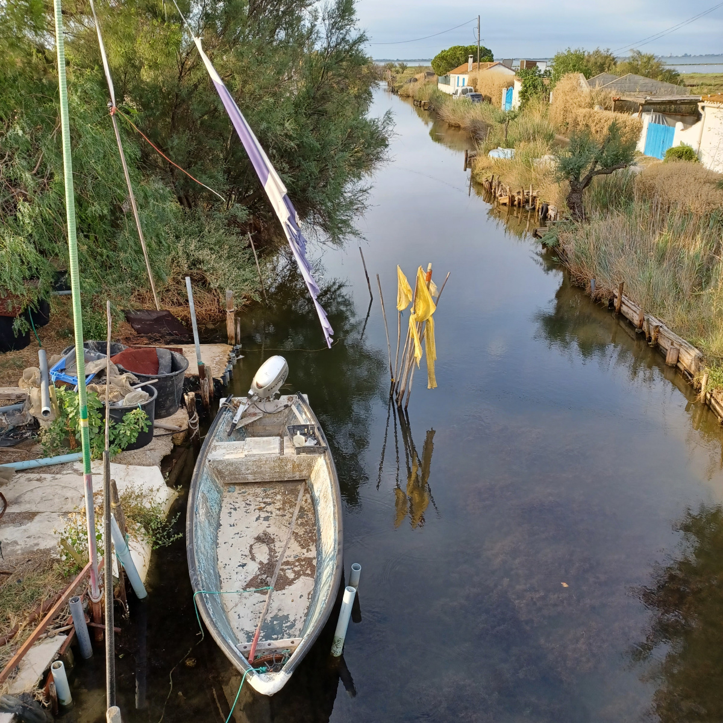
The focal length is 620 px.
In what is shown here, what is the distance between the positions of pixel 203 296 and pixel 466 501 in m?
9.20

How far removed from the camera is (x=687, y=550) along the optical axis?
862 centimetres

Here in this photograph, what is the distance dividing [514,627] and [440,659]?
1027 mm

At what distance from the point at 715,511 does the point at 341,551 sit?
6226 millimetres

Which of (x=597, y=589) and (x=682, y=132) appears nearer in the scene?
(x=597, y=589)

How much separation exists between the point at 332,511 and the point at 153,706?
2706 millimetres

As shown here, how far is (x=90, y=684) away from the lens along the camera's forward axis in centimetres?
633

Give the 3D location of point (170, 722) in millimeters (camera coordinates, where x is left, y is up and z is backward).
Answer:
(1884, -3557, -6117)

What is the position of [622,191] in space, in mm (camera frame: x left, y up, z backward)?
(-8671, 5664, -20672)

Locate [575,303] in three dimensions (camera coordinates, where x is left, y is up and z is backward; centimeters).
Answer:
(-614, 167, -1786)

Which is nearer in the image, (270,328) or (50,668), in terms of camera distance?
(50,668)

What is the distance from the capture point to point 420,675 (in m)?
6.77

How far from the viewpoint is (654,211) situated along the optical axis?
58.0 ft

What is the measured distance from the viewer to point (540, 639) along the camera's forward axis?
7207 mm

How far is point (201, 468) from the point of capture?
8.20 metres

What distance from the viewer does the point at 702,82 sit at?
2810 inches

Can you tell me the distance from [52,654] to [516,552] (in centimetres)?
572

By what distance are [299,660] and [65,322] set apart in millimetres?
10501

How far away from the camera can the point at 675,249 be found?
15.6 m

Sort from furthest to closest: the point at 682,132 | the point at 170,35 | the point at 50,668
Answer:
the point at 682,132 → the point at 170,35 → the point at 50,668

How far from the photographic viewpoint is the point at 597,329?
16.2 m

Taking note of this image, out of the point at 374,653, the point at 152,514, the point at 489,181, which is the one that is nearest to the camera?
the point at 374,653

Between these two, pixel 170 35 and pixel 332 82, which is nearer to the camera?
pixel 170 35
